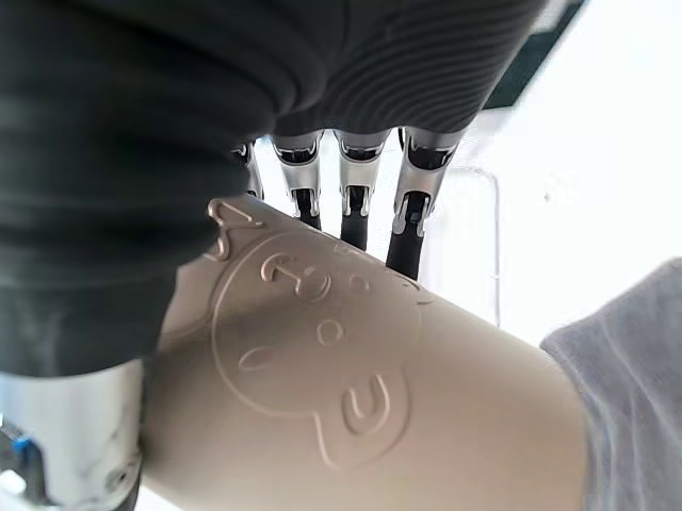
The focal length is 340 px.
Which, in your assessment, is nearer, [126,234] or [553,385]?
[126,234]

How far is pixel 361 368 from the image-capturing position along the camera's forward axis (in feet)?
0.260

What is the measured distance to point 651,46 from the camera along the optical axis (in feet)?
0.684

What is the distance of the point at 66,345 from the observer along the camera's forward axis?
5.3 centimetres

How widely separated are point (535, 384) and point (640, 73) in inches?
10.61

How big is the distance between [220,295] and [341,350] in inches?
1.32

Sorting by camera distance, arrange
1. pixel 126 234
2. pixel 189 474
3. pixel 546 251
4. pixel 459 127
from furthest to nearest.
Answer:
pixel 546 251 > pixel 459 127 > pixel 189 474 > pixel 126 234

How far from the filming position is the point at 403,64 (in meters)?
0.065

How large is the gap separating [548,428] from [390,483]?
0.139 ft

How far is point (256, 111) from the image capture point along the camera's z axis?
56 mm

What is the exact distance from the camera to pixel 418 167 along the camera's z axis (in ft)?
0.390

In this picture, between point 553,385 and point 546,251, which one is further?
point 546,251

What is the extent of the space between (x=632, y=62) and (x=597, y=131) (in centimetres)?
6.0

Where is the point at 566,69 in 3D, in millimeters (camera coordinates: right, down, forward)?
(250, -210, 340)

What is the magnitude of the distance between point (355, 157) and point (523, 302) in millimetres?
455

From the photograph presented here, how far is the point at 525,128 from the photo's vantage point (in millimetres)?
473

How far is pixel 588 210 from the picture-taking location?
298 mm

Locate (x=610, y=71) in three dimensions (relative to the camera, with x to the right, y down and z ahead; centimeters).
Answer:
(22.9, -16.1, 26.1)

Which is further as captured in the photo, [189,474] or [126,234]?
[189,474]

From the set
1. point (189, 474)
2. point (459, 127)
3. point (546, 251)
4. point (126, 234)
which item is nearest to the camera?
point (126, 234)

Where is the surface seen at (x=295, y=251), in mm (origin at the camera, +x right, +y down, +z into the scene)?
(-8, -6, 93)

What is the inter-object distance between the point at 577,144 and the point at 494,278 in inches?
13.59

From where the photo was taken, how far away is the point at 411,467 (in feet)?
0.231
